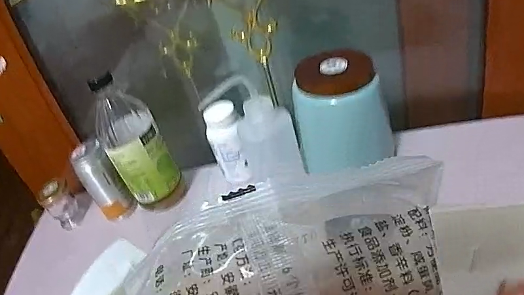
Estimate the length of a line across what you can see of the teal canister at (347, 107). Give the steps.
True size: about 9.7 cm
Edges: (295, 118), (383, 100)
Apparent size = sqrt((383 - 295)^2 + (118 - 100)^2) = 90 px
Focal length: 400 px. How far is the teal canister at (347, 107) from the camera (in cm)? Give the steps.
Distance from the camera = focal length * true size / apparent size = 400 * 9.7 / 90 = 43.1 cm
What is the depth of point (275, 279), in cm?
9.2
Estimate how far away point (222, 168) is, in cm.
51.1
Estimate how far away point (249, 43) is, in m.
0.472
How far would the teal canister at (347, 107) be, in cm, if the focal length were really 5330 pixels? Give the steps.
Distance from the camera = focal length * true size / apparent size = 5330 * 9.7 / 90 = 574.5 cm
